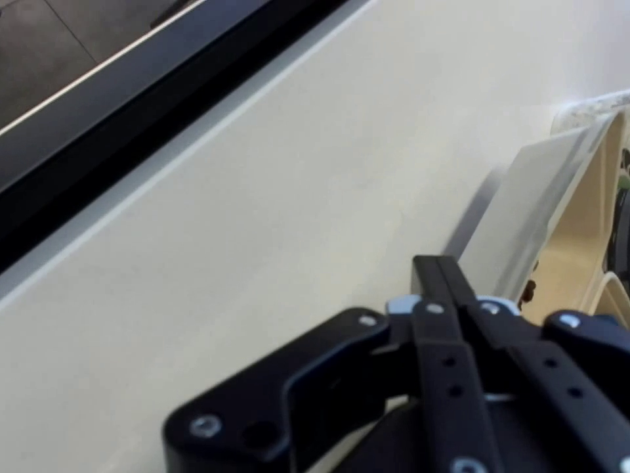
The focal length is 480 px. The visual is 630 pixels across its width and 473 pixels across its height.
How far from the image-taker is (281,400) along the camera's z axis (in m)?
0.09

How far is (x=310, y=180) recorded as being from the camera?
0.23m

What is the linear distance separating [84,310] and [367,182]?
0.463 ft

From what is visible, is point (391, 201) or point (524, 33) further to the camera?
point (524, 33)

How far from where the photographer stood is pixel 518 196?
0.785 ft

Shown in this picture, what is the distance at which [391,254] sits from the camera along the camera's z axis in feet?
0.86

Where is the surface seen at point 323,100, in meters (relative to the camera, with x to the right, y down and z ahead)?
(0.004, -0.065, 0.229)

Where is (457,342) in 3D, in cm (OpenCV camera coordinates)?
(3.1, 2.3, 10.3)

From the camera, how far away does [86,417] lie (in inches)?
7.09

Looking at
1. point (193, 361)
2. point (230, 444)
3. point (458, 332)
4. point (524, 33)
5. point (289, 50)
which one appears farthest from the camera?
point (524, 33)

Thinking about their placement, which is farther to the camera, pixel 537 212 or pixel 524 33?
pixel 524 33

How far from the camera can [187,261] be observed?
0.647ft

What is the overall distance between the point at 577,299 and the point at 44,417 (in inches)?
12.43

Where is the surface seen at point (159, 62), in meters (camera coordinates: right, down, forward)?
(-0.069, -0.078, 0.219)

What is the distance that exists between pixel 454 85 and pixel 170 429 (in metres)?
0.26

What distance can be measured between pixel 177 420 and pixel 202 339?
117 mm

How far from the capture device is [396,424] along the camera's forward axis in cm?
8.8

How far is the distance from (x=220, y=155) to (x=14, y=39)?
994 mm

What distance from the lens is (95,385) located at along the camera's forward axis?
0.18 metres

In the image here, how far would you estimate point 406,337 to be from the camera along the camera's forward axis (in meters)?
0.12

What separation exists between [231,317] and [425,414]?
0.14 metres

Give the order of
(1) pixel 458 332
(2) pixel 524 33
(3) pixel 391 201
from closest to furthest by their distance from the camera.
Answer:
(1) pixel 458 332
(3) pixel 391 201
(2) pixel 524 33

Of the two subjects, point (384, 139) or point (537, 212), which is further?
point (384, 139)
